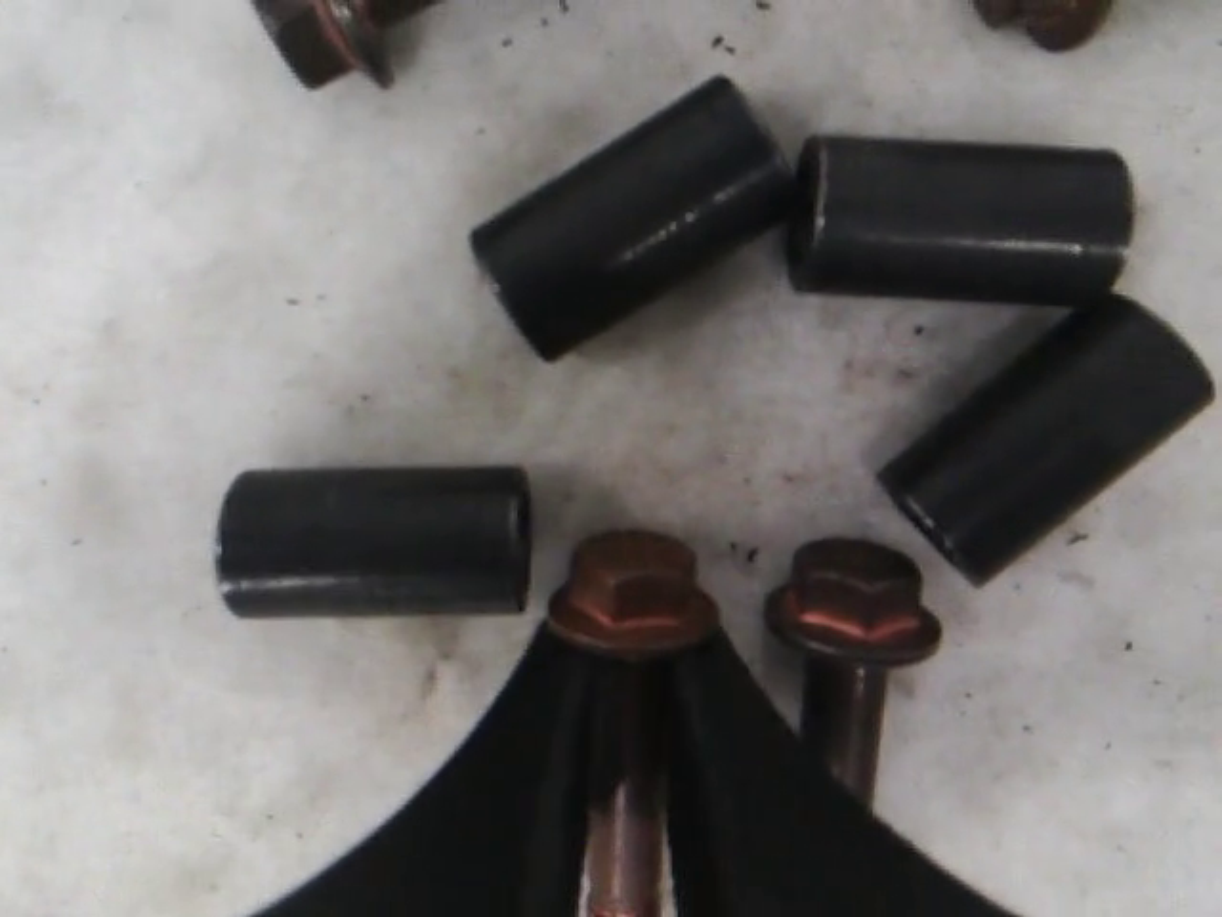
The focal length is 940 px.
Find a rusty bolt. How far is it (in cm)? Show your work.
Location: (631, 602)
Endpoints: (556, 595), (705, 595)
Span in pixels = 705 - 556 = 149 px
True span ≈ 1.8 cm
Distance from the camera = focal length × true span / span in pixels = 940 × 1.8 / 149 = 11.4 cm
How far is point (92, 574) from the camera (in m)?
0.123
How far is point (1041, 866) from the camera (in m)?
0.130
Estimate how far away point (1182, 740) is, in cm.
12.7
